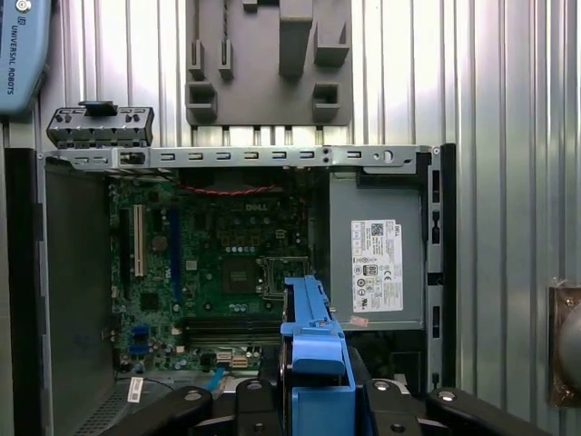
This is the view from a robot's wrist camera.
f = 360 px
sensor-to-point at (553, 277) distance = 18.5 inches
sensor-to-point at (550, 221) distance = 18.4 inches
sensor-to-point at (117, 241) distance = 17.2 inches
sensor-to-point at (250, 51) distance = 17.6 inches
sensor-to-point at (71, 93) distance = 17.8 inches
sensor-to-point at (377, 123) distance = 18.2 inches
